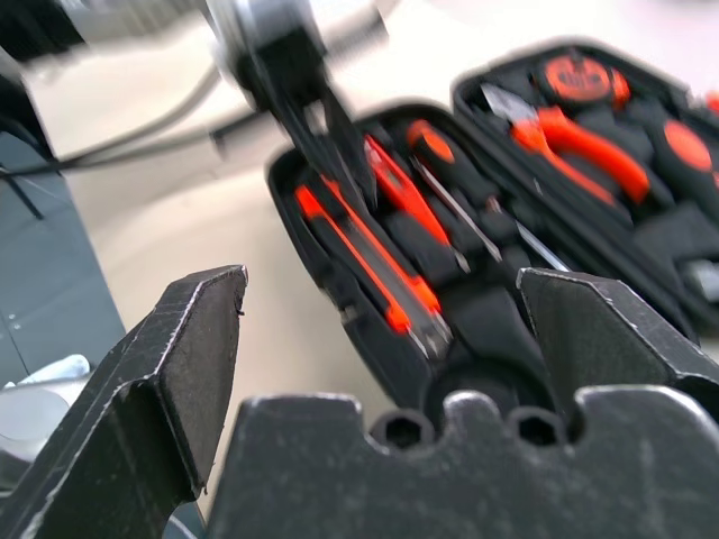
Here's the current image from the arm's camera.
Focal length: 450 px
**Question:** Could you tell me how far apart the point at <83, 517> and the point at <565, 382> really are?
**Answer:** 8.0 centimeters

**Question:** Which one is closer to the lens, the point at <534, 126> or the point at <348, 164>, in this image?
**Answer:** The point at <348, 164>

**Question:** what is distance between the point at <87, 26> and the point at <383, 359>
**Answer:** 25.8 centimeters

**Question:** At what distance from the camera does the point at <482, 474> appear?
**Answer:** 4.4 centimeters

